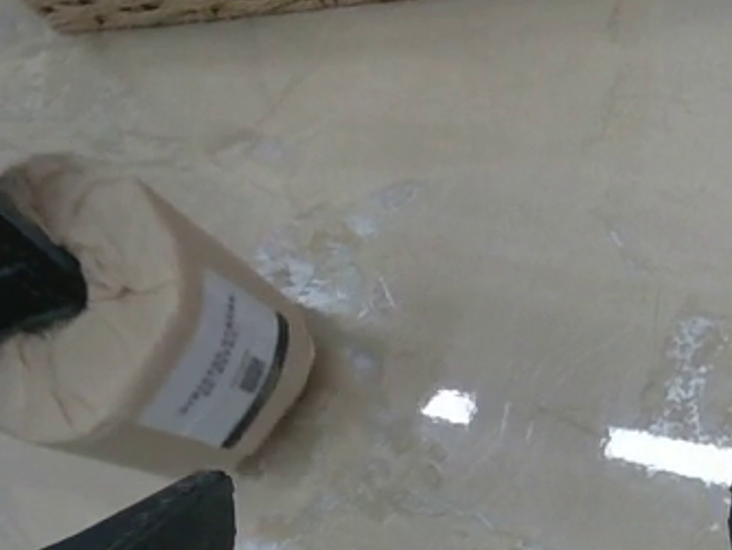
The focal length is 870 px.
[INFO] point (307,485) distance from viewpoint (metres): 0.412
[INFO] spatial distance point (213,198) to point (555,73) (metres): 0.192
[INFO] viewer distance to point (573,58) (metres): 0.440
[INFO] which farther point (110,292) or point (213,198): point (213,198)
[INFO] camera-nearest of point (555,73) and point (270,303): point (270,303)
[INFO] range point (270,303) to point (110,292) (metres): 0.070
